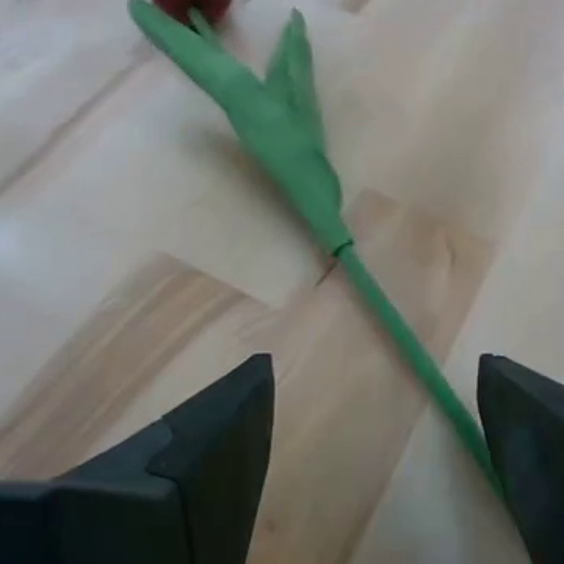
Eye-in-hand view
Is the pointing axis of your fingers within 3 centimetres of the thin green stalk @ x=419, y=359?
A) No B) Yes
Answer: B) Yes
